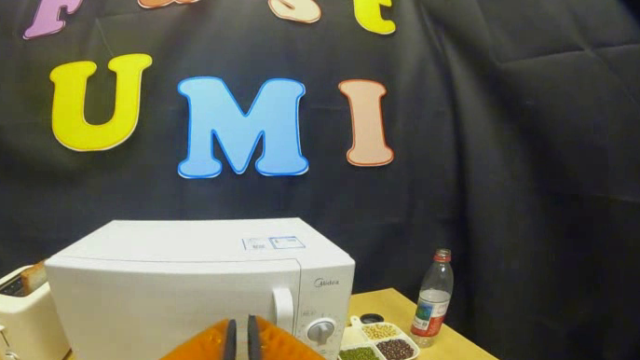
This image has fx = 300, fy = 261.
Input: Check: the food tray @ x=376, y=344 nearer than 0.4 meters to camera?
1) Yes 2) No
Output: 2) No
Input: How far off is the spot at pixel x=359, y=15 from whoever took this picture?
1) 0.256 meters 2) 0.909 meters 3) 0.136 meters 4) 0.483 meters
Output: 2) 0.909 meters
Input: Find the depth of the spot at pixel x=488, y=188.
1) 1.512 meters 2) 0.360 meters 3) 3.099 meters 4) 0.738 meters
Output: 4) 0.738 meters
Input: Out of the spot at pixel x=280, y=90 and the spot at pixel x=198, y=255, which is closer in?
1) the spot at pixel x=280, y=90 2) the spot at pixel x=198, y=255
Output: 2) the spot at pixel x=198, y=255
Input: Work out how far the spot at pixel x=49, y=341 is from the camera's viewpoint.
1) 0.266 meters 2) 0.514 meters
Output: 1) 0.266 meters
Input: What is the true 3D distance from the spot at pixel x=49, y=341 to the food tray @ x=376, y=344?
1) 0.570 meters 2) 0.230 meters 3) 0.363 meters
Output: 1) 0.570 meters
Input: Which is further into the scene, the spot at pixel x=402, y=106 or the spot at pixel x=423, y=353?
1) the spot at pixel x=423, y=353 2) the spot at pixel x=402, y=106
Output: 2) the spot at pixel x=402, y=106
